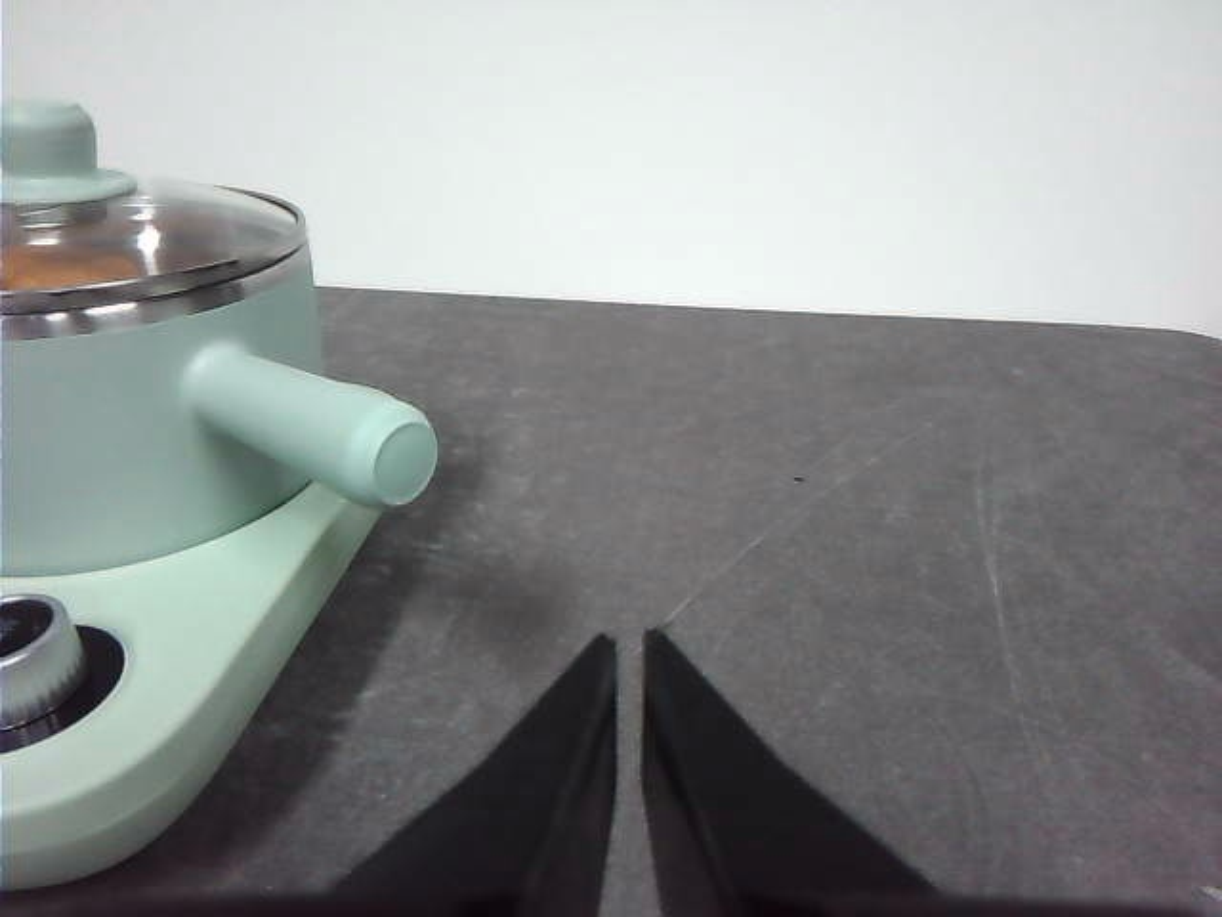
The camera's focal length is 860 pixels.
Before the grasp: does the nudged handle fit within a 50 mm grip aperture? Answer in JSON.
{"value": true}
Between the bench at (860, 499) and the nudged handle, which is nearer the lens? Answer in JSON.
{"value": "nudged handle"}
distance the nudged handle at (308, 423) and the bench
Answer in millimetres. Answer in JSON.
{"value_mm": 293}
